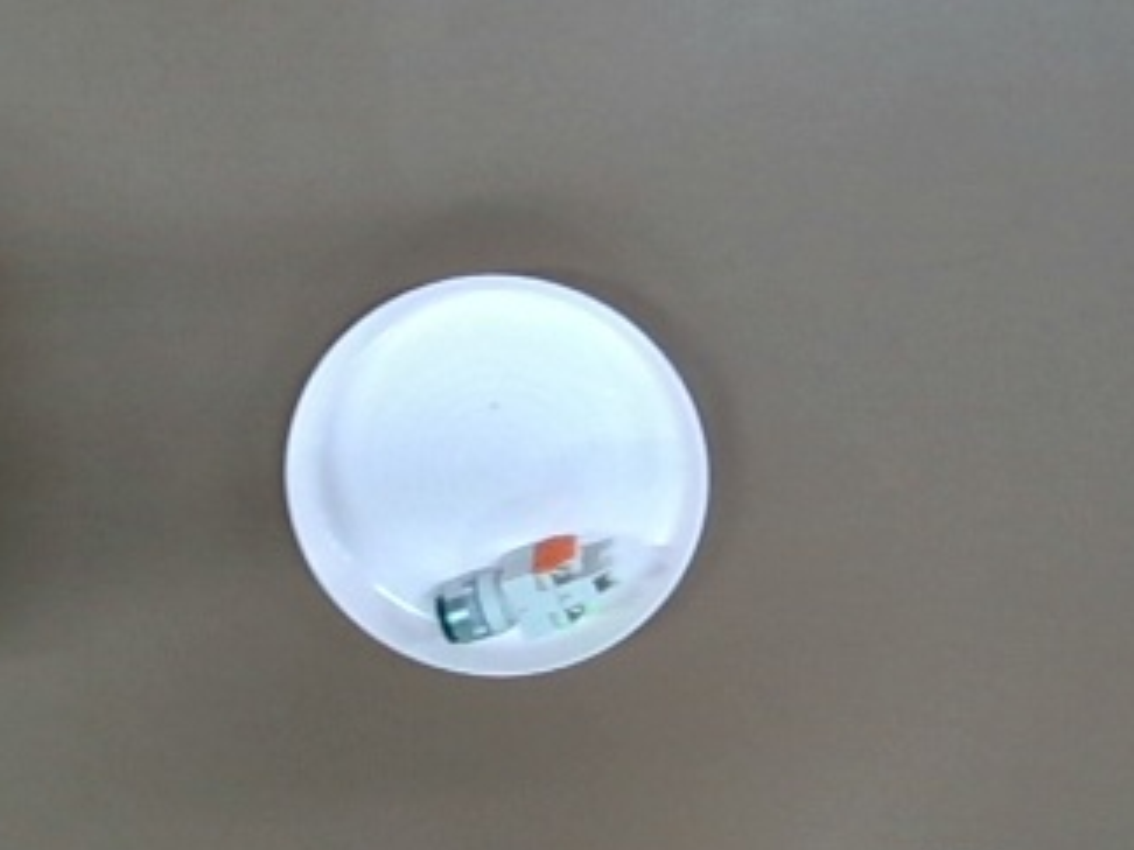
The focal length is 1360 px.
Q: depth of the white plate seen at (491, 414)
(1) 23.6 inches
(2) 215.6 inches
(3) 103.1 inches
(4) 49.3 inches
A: (1)
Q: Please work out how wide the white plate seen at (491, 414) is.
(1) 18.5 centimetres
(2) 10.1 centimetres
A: (1)
